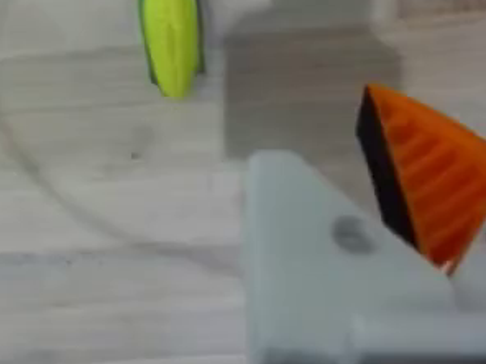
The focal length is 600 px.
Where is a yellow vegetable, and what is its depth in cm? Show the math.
Pixel: (169, 22)
Opposite edges: (140, 24), (202, 21)
Size in pixels = √((202 − 140)² + (24 − 21)²) = 62 px
Actual size ≈ 3.8 cm
Depth = focal length × actual size ÷ size in pixels = 600 × 3.8 ÷ 62 = 36.8 cm
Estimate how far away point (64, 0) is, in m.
0.40
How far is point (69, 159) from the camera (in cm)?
40.6
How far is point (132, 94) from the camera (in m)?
0.40
